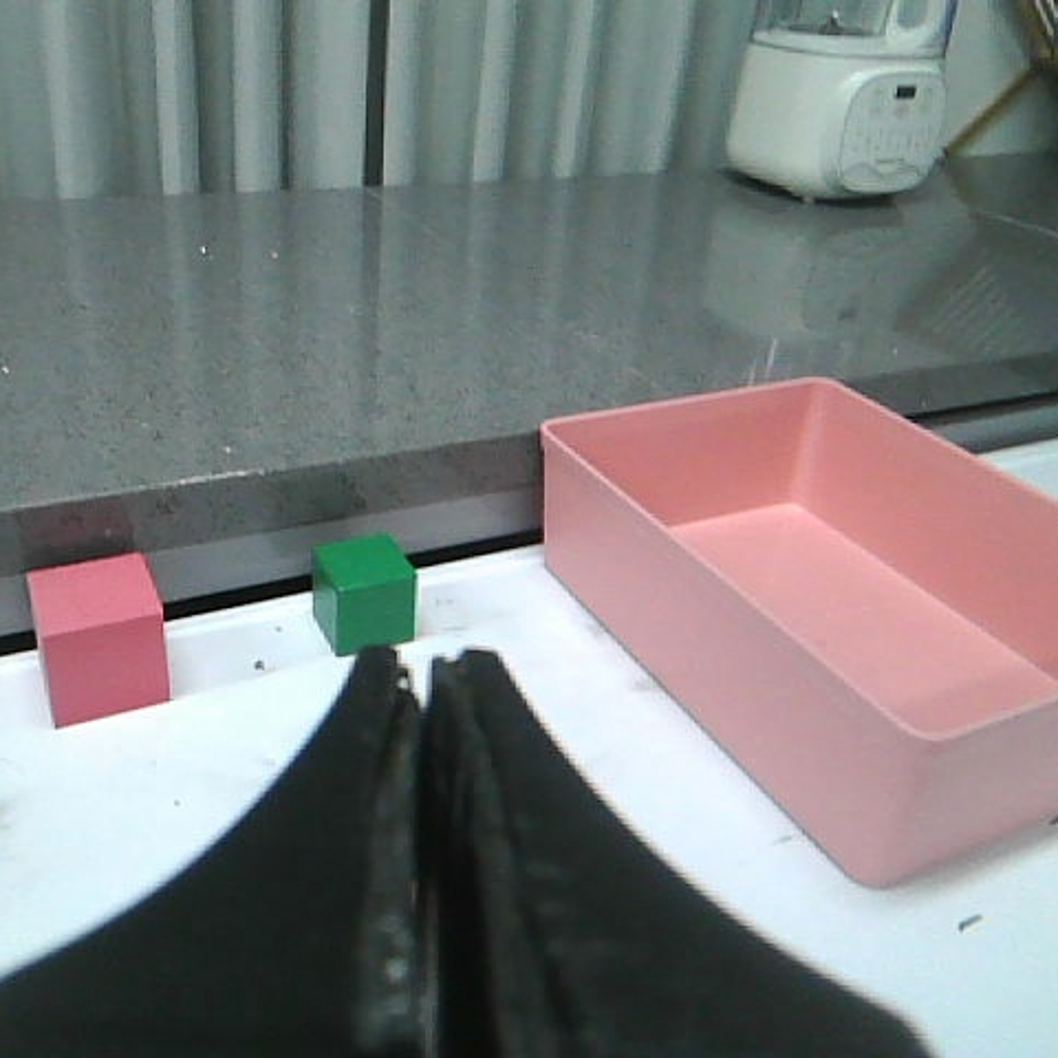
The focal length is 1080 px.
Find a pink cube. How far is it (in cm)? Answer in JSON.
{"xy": [98, 616], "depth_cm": 54.3}
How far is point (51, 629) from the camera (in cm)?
53.2
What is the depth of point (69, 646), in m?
0.536
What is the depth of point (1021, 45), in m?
1.529
